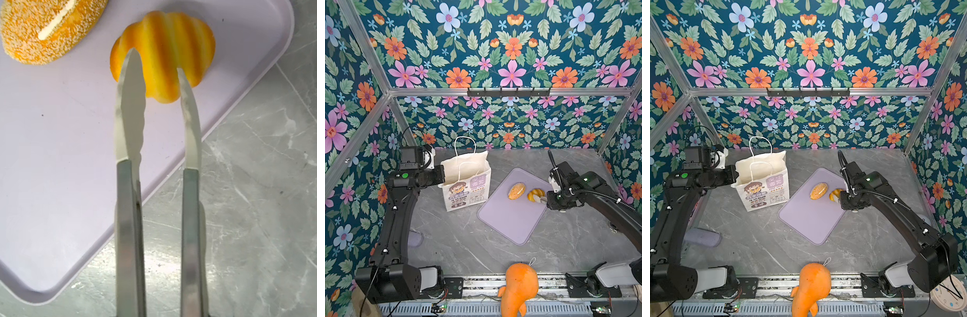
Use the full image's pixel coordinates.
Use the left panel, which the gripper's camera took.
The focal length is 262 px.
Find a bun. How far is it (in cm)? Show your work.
Position in the image: (54, 8)
Edges: (0, 10), (104, 10)
Apparent span = 104 - 0 = 104 px
Real span ≈ 8.2 cm
Depth = focal length × real span / apparent span = 262 × 8.2 / 104 = 20.7 cm
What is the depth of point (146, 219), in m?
0.27
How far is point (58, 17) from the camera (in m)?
0.21
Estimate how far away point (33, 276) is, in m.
0.29
